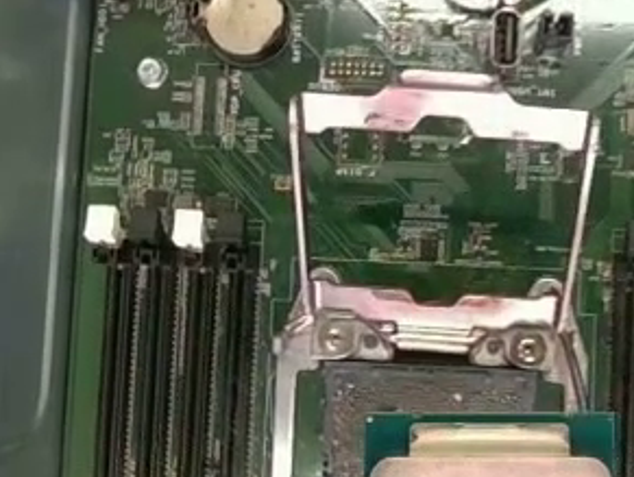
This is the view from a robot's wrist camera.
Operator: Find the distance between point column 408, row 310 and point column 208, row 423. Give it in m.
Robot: 0.057 m
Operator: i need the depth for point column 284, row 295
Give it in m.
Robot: 0.217 m
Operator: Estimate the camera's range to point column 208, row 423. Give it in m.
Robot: 0.218 m
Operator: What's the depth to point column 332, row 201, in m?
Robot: 0.217 m
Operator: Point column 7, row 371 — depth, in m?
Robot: 0.203 m
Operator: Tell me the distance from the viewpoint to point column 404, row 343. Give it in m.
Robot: 0.208 m
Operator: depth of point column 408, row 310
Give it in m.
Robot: 0.206 m
